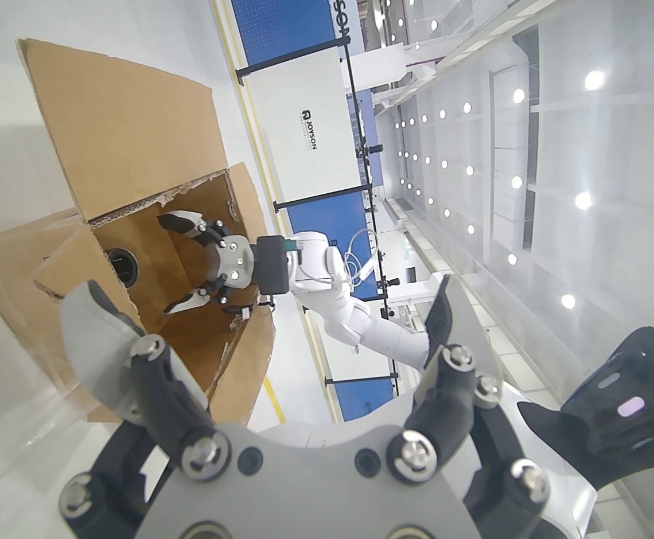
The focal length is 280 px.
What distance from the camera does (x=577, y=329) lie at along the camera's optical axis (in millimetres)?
4692

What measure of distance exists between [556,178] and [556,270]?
5.233 ft

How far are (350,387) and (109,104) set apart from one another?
4204 millimetres

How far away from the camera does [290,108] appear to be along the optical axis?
106.54 inches

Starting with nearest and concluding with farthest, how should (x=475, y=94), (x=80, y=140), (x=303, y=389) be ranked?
(x=80, y=140), (x=303, y=389), (x=475, y=94)

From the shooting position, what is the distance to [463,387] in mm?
76

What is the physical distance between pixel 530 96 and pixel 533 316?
411.3cm

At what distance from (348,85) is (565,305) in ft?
16.967

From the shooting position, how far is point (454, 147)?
6.998 meters

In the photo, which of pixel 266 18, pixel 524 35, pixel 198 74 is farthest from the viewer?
pixel 524 35

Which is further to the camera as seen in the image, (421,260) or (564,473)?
(421,260)

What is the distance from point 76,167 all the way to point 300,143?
295.3cm

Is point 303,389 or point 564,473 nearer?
point 564,473

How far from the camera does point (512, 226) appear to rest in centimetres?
574.1

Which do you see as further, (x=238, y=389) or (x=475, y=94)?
(x=475, y=94)

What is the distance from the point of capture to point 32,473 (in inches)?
9.16

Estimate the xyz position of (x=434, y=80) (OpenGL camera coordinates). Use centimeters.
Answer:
(274.0, 479.9, -690.7)

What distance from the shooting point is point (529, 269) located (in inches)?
219.76

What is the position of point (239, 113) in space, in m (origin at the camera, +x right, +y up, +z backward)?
(-0.839, 1.505, -2.556)

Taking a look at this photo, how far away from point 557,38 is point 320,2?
4247 millimetres

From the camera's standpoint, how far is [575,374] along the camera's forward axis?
4.737 m

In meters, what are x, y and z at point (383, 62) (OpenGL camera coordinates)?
(1.209, 4.407, -5.730)

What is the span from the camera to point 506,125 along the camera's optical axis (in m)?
5.400
